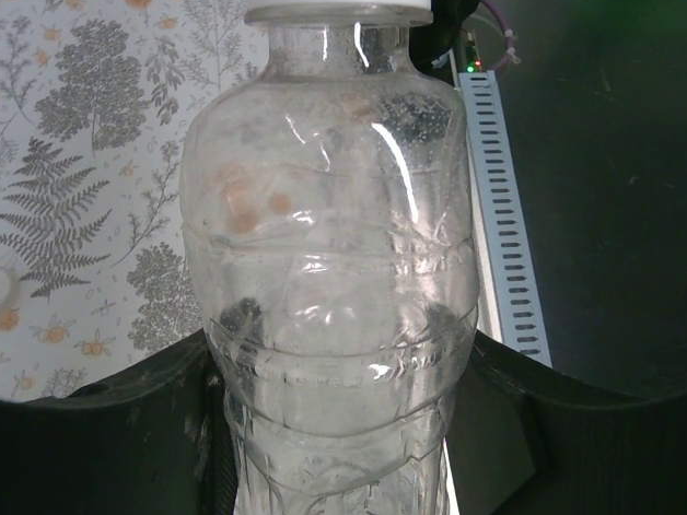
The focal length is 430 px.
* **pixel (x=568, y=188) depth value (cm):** 42.8
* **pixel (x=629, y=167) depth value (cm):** 44.0
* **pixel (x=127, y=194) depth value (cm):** 39.2
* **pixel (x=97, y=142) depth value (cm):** 40.4
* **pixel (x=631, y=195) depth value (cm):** 43.1
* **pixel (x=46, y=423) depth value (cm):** 4.7
